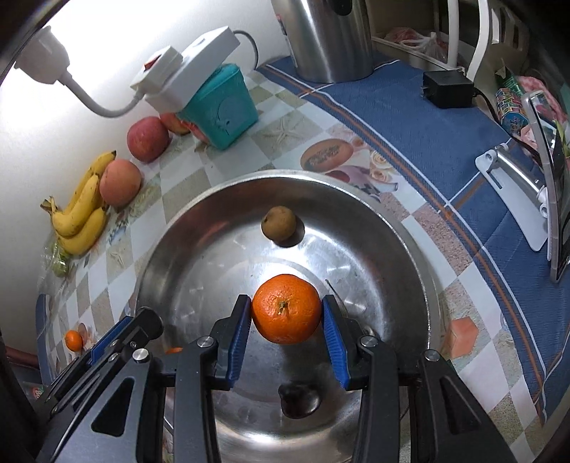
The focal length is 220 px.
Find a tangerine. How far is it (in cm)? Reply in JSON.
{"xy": [285, 304], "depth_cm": 10.7}
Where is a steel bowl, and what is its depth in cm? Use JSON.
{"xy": [212, 254], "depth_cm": 19.0}
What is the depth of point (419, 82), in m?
0.204
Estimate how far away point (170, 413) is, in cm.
12.2
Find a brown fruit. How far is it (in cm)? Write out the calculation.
Location: (280, 222)
Edge pixels: (268, 238), (290, 210)
Apparent size = √((290 - 268)² + (238 - 210)²) = 36 px
Real size ≈ 2.7 cm
Depth = focal length · real size / apparent size = 220 · 2.7 / 36 = 16.5 cm
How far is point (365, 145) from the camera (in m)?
0.185
